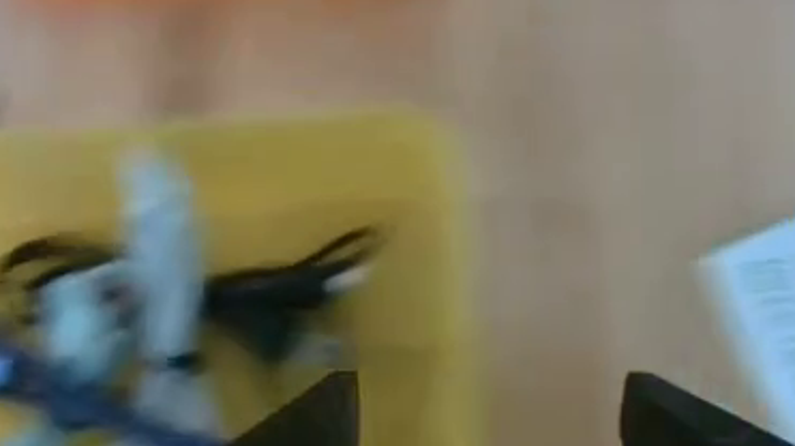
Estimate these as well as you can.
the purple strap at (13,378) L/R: left
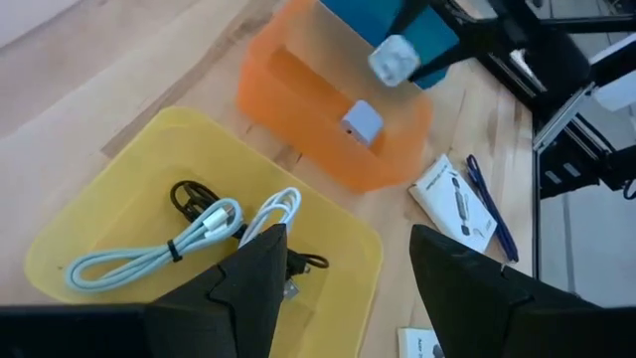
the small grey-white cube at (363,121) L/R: right
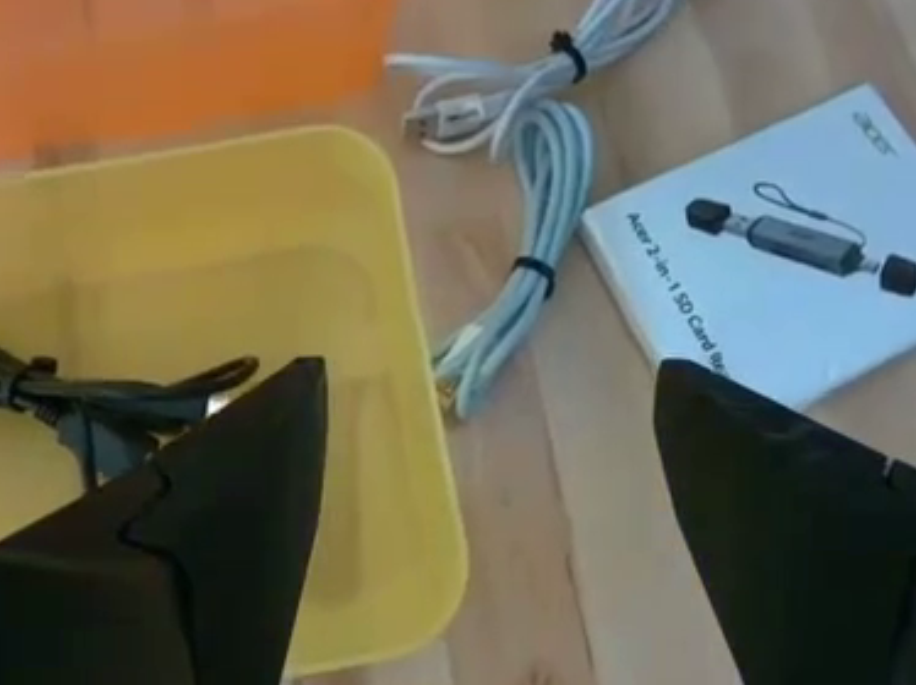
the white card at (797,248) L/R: right
